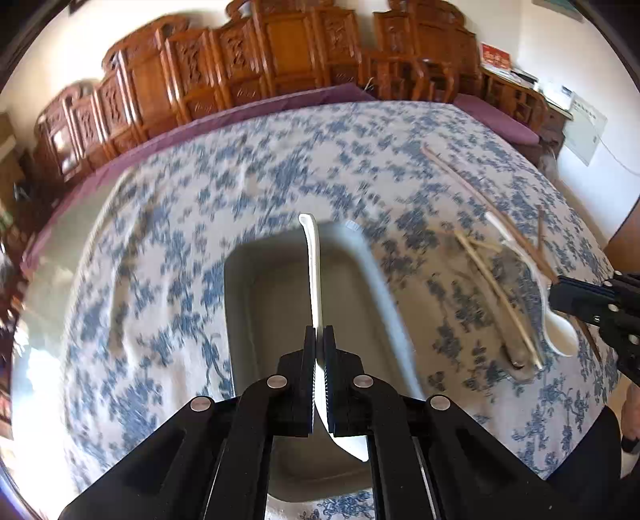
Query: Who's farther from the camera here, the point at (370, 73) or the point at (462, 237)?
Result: The point at (370, 73) sits farther back.
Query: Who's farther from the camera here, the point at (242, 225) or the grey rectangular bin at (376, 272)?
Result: The point at (242, 225) sits farther back.
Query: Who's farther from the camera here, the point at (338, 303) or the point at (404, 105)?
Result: The point at (404, 105) sits farther back.
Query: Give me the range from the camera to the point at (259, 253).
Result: Roughly 22 cm.
